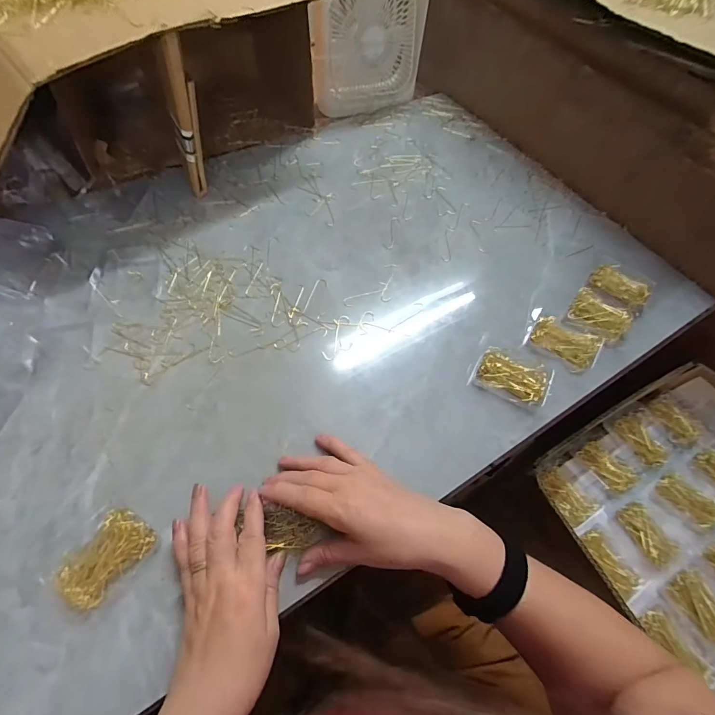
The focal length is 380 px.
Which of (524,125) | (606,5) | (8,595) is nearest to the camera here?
(8,595)

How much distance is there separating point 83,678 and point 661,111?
0.835 m

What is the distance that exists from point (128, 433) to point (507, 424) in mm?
391

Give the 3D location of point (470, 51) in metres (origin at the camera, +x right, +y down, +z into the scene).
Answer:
(0.209, -0.565, 0.698)

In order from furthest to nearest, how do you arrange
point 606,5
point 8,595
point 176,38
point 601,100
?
point 601,100 → point 606,5 → point 176,38 → point 8,595

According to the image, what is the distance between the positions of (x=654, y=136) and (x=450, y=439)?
0.491 m

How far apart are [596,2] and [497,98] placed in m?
0.225

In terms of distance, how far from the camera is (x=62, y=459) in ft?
1.195

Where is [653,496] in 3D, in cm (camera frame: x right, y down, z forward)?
(39.8, 18.7, 51.0)

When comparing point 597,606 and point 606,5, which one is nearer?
point 597,606

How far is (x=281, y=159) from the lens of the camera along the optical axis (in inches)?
24.32

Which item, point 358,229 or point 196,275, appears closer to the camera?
point 196,275

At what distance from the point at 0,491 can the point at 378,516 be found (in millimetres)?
346

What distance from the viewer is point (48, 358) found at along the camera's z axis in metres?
0.419

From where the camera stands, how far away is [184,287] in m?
0.472

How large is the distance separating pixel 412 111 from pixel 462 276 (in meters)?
0.420

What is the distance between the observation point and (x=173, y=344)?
43.1 centimetres

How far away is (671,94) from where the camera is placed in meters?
0.467

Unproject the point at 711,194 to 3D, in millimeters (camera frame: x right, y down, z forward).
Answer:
(439, -202, 469)

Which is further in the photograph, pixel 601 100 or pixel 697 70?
pixel 601 100

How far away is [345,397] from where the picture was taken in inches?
16.01

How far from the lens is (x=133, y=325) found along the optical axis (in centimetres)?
44.0

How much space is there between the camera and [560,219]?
0.584 m
